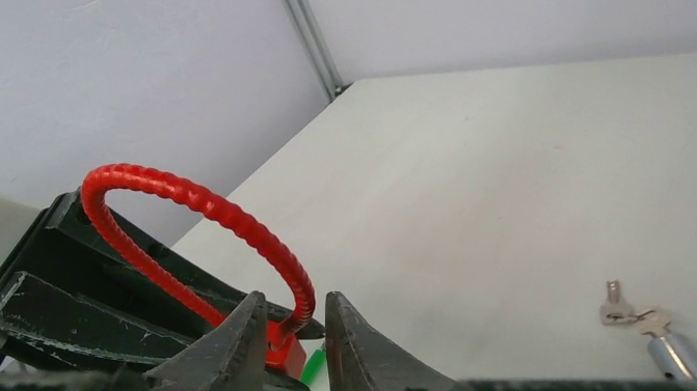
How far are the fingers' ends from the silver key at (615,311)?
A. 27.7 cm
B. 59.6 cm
A. 27.7 cm
